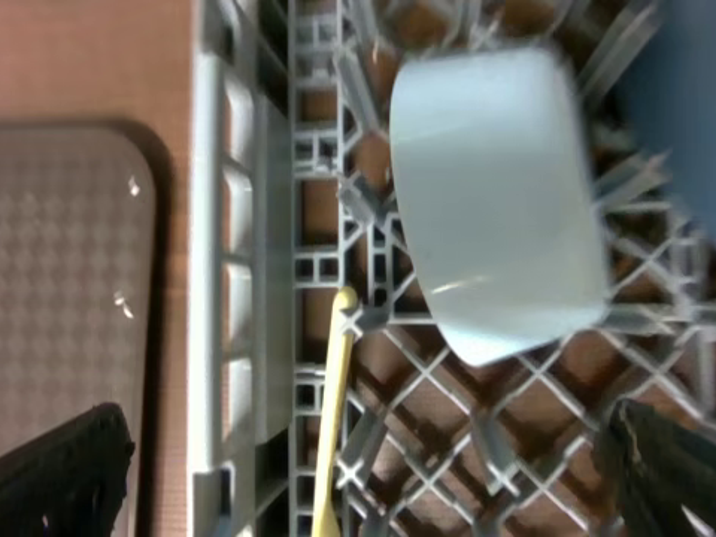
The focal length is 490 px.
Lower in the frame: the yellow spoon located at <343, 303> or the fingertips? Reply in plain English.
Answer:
In the frame, the fingertips appear lower than the yellow spoon located at <343, 303>.
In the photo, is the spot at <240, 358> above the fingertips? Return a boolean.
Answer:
True.
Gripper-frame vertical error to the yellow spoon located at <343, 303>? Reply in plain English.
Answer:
For the arm to point straight at the yellow spoon located at <343, 303>, its up/down shift in the gripper's own frame is 42 mm down.
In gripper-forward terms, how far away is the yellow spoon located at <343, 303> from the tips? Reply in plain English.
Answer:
The approach depth from the fingertips to the yellow spoon located at <343, 303> is about 134 mm.
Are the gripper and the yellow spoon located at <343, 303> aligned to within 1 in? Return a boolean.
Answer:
False
